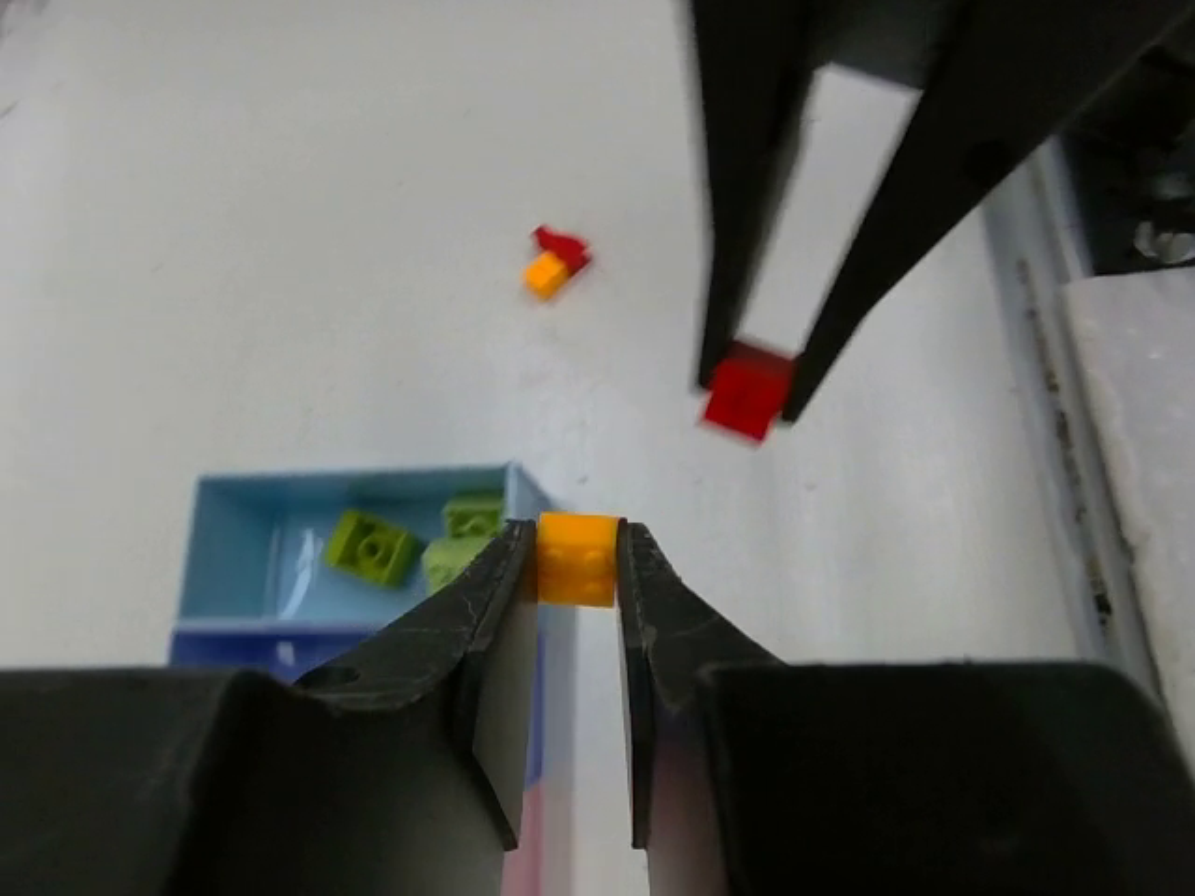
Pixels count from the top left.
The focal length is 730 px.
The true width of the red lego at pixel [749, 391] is 16 millimetres.
